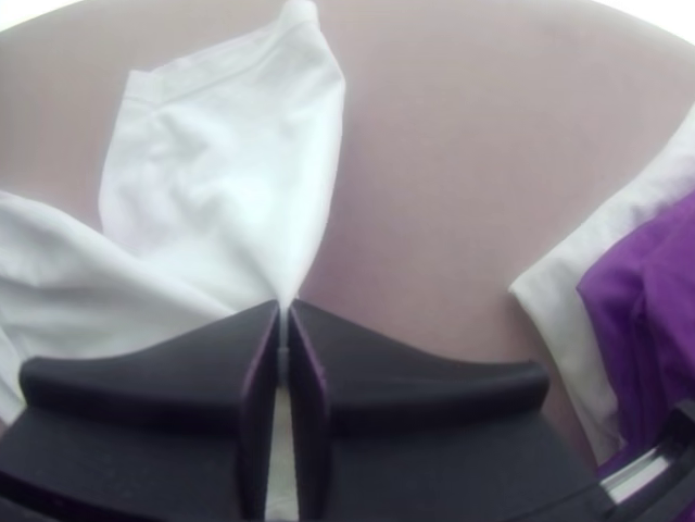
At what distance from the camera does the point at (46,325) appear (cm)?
23.5 cm
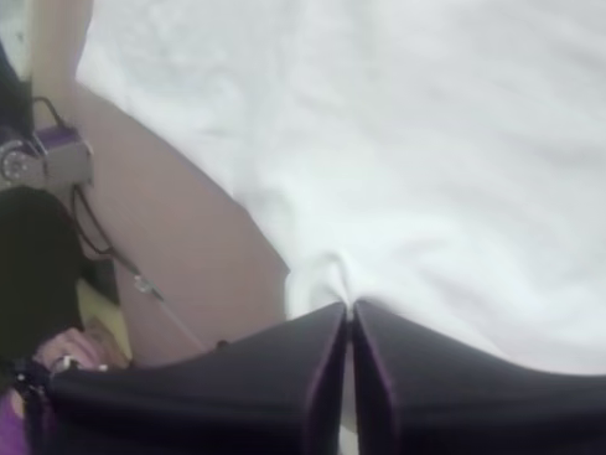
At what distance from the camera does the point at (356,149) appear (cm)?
21.2 cm
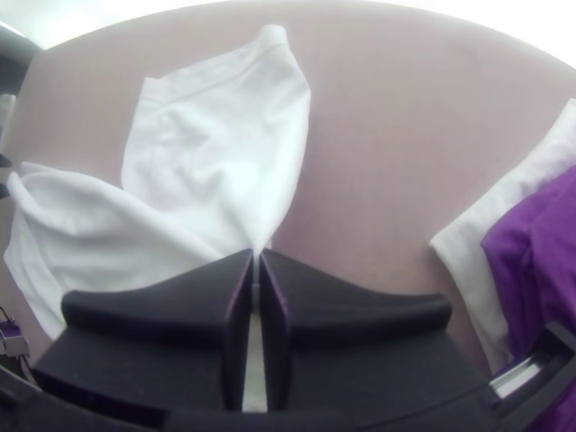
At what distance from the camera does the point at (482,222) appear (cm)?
15.3 cm
